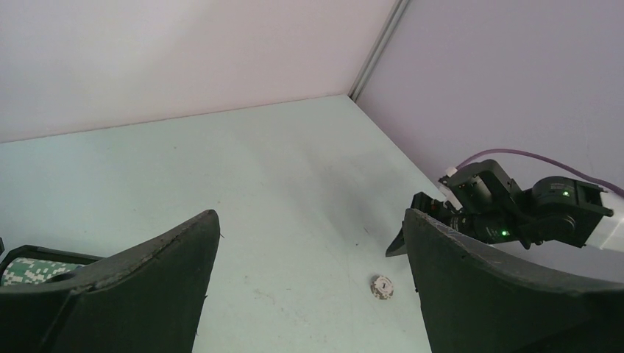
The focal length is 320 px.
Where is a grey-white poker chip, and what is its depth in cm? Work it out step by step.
Position in the image: (382, 288)
Edge pixels: (382, 276), (382, 299)
Size in the image = 299 − 276 = 23 px
Actual size ≈ 4.4 cm
Distance from the camera = focal length × actual size ÷ size in the image = 320 × 4.4 ÷ 23 = 61.2 cm
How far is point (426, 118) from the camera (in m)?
0.918
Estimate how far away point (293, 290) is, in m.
0.553
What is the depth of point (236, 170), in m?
0.683
